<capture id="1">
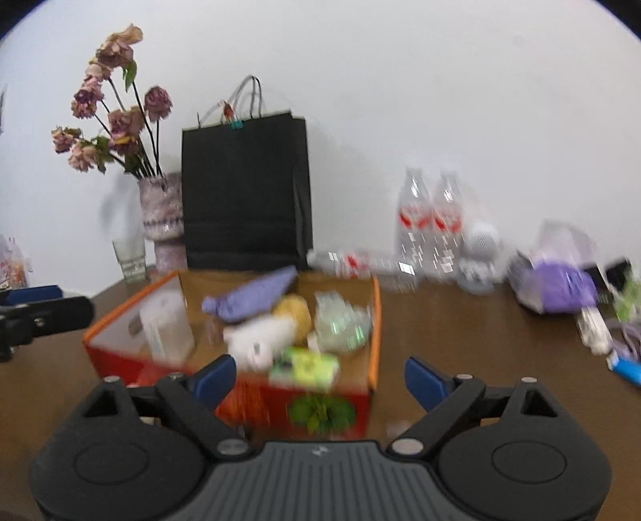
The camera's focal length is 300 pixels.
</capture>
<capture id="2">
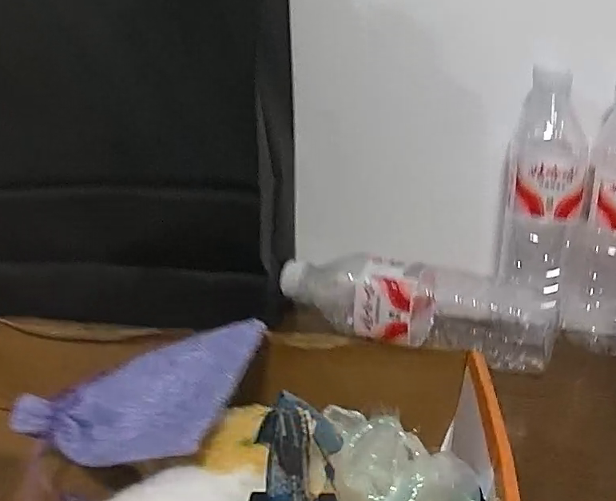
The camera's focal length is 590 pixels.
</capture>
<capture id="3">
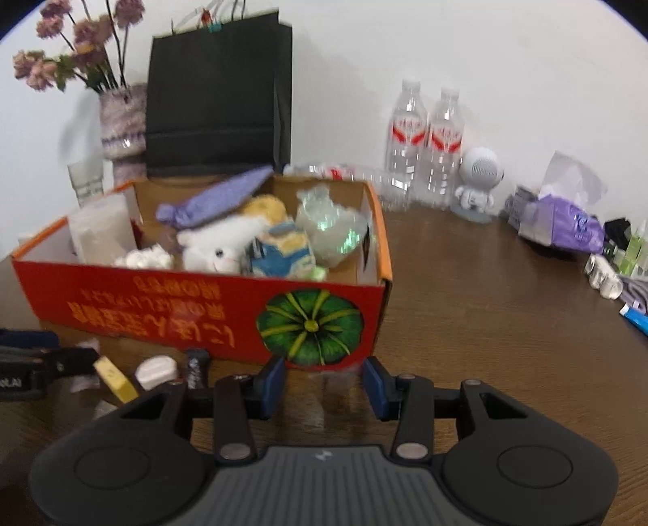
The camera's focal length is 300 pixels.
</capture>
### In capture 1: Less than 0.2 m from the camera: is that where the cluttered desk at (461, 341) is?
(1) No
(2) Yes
1

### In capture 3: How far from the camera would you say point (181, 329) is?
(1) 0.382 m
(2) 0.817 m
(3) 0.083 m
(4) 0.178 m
4

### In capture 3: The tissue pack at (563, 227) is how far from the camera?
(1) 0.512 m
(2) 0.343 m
2

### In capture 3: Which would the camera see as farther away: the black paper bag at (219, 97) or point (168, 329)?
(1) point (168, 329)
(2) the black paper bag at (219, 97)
2

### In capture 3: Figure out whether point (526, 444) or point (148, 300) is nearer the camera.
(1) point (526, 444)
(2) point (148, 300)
1

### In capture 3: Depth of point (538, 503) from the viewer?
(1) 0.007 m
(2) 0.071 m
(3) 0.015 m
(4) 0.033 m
4

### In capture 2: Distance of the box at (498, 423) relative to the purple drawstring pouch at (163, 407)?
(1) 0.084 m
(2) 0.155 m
2

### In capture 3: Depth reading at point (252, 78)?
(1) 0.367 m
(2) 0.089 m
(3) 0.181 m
1

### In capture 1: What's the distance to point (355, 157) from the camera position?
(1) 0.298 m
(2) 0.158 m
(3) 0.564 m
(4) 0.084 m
3

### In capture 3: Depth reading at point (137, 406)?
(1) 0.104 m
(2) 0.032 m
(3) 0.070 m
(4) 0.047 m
3

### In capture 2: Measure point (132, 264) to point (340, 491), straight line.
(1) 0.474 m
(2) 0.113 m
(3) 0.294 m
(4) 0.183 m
3

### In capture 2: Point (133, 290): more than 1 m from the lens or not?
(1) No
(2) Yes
1

